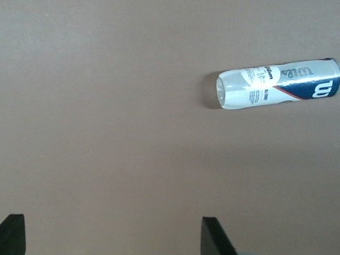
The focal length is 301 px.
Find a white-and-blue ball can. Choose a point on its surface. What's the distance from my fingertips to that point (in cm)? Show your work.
Where the fingertips would meet: pixel (113, 234), depth ~ 16.4 cm
White-and-blue ball can: pixel (280, 83), depth ~ 53.8 cm
Forward = object depth - fingertip depth = 53.8 - 16.4 = 37.4 cm
Right of the fingertips ~ 27.9 cm
Down from the fingertips ~ -12.9 cm
Total distance = sqrt(forward**2 + right**2 + down**2) = sqrt(37.4**2 + 27.9**2 + (-12.9)**2) = 48.4 cm
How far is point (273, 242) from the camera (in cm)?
67.0
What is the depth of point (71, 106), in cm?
62.1
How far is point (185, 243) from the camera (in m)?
0.672
